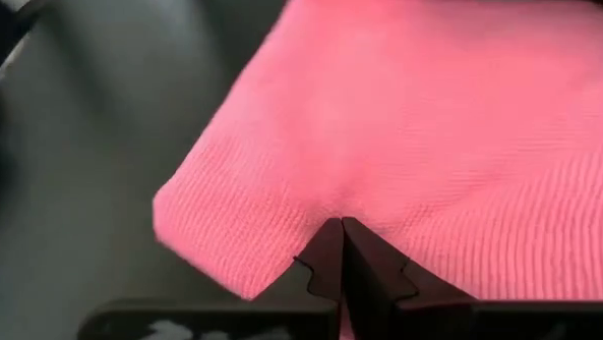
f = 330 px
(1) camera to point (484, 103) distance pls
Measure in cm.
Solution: 12.1 centimeters
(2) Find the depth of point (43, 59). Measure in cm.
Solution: 21.6 centimeters
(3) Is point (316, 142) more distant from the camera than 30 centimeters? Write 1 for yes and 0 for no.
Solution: 0
